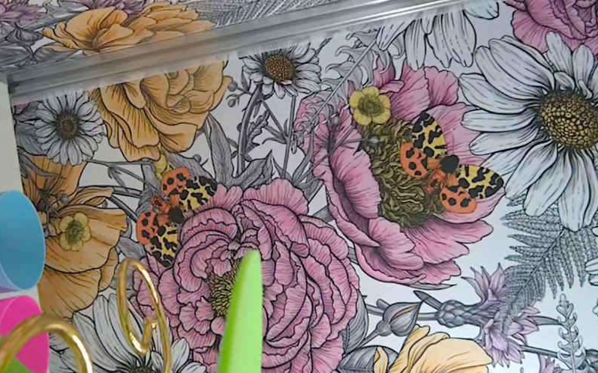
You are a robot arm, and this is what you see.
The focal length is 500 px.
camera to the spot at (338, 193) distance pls 81.8cm
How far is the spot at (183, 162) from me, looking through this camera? 80.7cm
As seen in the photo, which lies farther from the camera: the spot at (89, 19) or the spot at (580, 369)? The spot at (580, 369)
